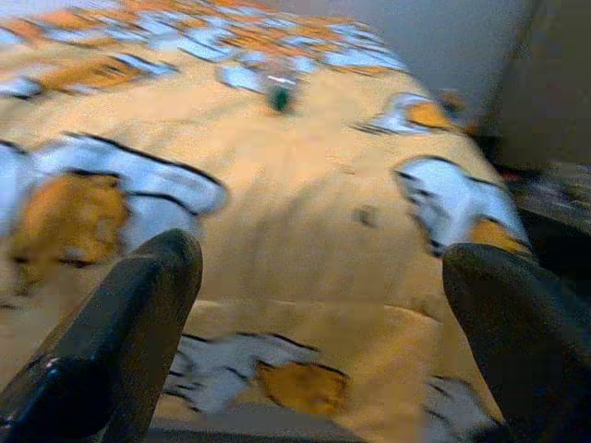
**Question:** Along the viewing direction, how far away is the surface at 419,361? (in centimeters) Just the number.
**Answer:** 43.7

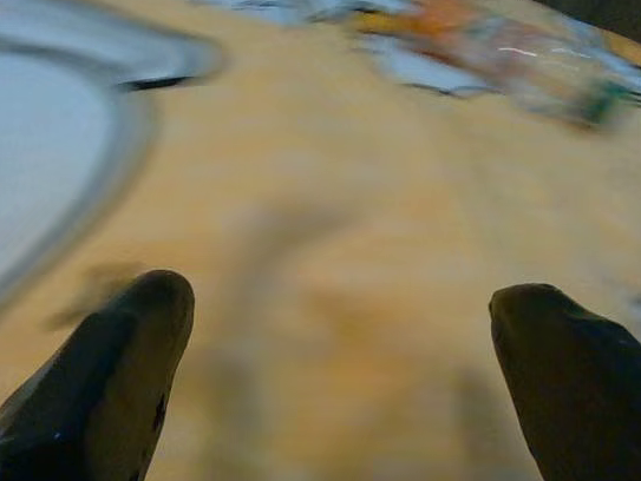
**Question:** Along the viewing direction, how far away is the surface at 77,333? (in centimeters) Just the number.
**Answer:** 7.0

